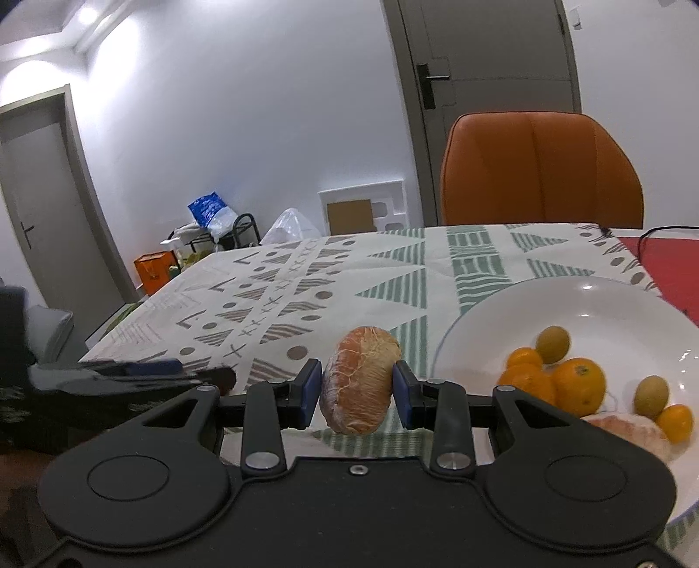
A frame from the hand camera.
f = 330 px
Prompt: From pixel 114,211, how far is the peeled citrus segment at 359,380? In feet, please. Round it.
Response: Approx. 10ft.

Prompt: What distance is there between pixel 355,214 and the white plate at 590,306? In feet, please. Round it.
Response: Approx. 5ft.

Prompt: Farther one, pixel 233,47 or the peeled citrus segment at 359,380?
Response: Pixel 233,47.

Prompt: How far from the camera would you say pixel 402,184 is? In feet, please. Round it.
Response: Approx. 5ft.

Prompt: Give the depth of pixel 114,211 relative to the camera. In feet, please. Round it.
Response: Approx. 7ft.

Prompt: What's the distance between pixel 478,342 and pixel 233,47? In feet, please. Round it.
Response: Approx. 7ft.

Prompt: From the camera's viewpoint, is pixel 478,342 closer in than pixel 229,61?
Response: Yep.

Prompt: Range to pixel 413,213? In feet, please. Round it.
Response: Approx. 5ft.

